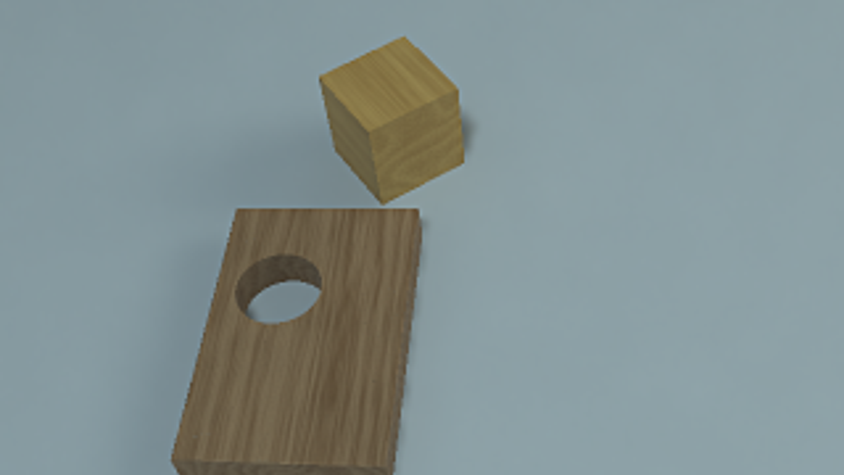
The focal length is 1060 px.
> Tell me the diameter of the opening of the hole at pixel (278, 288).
2.8 cm
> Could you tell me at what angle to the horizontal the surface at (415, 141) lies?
90 deg
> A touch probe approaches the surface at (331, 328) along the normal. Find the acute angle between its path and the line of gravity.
0 deg
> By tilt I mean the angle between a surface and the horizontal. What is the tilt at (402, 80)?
0 deg
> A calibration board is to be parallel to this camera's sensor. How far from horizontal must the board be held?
42 deg
